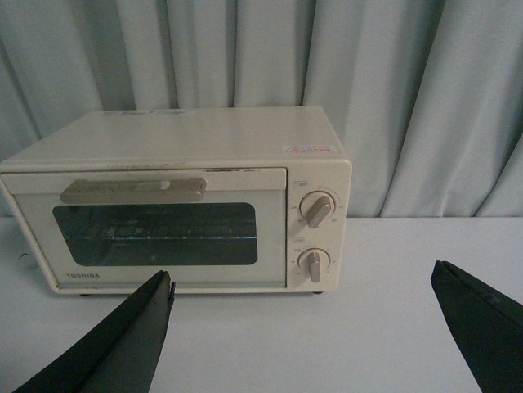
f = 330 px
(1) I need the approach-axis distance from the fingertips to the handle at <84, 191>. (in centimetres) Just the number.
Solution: 18.2
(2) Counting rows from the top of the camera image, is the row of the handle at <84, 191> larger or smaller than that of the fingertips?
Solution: smaller
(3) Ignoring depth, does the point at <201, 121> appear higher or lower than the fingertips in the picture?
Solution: higher
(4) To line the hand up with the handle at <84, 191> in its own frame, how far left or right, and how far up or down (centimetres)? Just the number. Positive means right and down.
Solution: [-17.0, 7.1]
